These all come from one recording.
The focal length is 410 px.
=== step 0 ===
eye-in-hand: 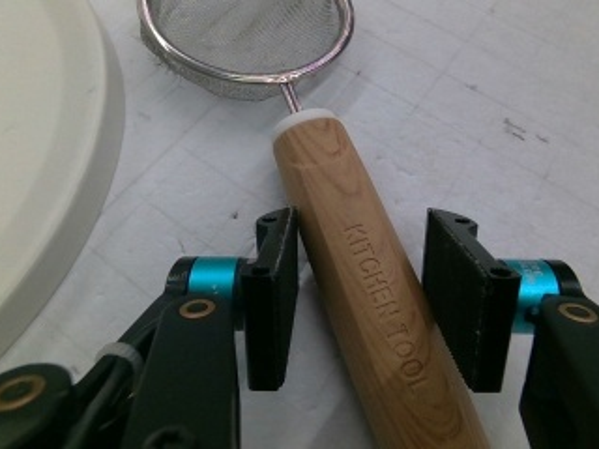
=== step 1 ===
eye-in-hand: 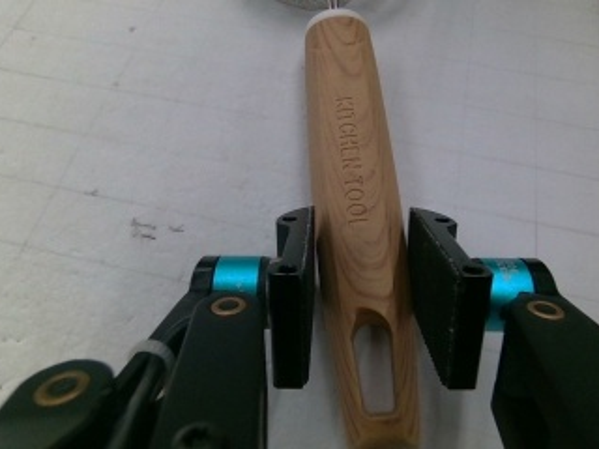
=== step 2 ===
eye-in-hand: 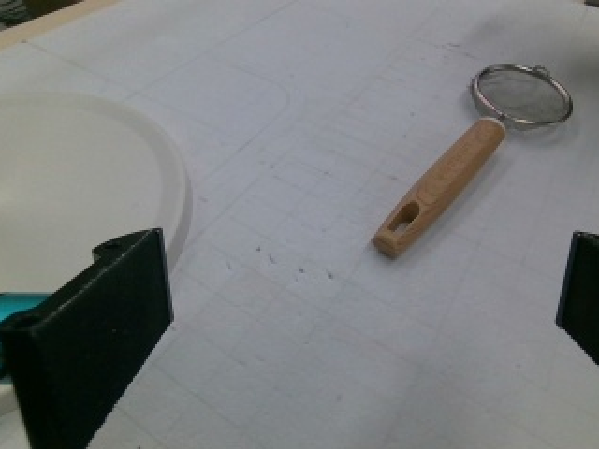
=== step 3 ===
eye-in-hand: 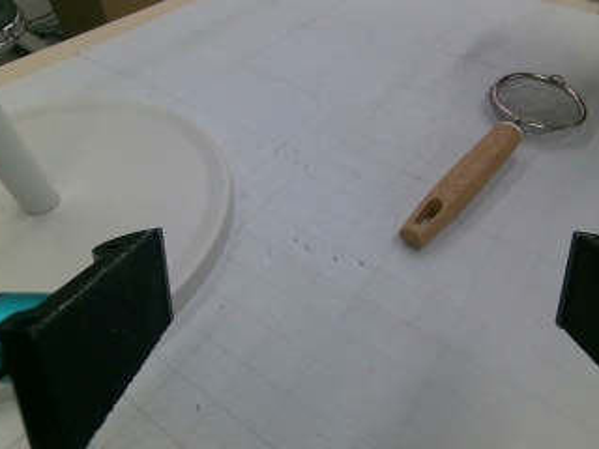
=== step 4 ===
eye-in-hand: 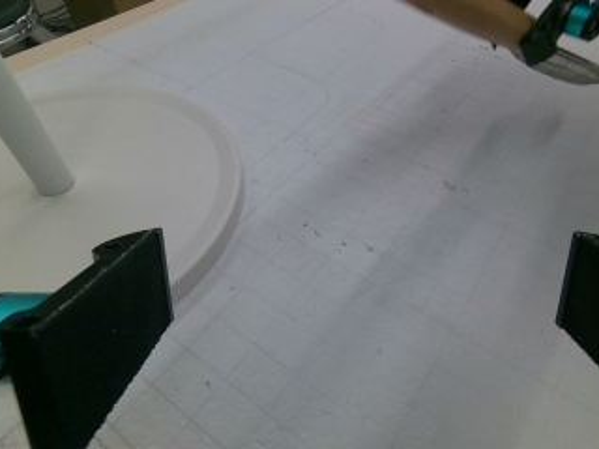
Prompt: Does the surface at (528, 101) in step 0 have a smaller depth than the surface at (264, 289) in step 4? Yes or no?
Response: yes

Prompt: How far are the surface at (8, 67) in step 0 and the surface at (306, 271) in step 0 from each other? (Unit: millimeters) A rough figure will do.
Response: roughly 112 millimetres

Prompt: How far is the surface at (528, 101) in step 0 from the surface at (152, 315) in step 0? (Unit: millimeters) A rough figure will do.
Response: roughly 136 millimetres

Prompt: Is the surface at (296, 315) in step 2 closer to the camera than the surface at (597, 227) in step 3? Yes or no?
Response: yes

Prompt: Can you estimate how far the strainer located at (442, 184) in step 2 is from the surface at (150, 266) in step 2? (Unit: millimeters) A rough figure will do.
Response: roughly 169 millimetres

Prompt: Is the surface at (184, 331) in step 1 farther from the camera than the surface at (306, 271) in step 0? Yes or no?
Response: no

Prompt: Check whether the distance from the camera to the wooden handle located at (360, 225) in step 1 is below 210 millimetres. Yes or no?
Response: yes

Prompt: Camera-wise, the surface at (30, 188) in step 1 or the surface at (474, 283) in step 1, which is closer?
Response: the surface at (474, 283) in step 1

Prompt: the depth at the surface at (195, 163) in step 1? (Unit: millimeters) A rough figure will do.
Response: roughly 129 millimetres

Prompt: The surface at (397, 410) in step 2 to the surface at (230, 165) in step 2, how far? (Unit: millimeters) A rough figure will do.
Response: roughly 163 millimetres

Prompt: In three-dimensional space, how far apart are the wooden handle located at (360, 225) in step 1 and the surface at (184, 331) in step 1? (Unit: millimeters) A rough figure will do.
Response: roughly 43 millimetres

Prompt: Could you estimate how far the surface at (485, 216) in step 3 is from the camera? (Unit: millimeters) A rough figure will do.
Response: roughly 239 millimetres

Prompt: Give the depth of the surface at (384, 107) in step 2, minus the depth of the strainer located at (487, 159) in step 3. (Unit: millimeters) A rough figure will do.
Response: 46 millimetres

